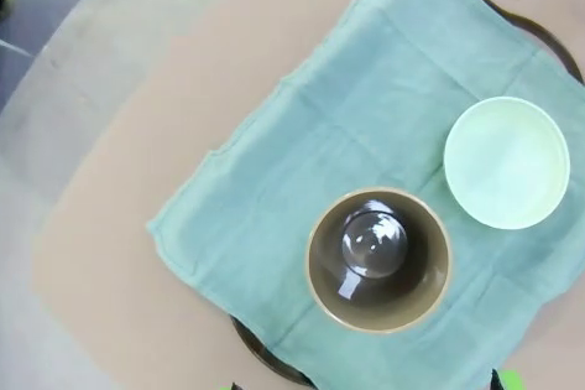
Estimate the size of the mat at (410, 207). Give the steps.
Physical span ~ 32.9 cm
Edge pixels: (276, 87), (534, 317)
Span in the image = sqrt((534 - 276)**2 + (317 - 87)**2) = 346 px
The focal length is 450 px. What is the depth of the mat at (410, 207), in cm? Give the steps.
Depth = focal length * physical span / span in the image = 450 * 32.9 / 346 = 42.8 cm
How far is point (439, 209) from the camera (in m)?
0.414
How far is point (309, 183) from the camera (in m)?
0.416
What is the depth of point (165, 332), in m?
0.436
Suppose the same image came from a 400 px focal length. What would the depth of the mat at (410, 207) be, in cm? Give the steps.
Depth = focal length * physical span / span in the image = 400 * 32.9 / 346 = 38.0 cm
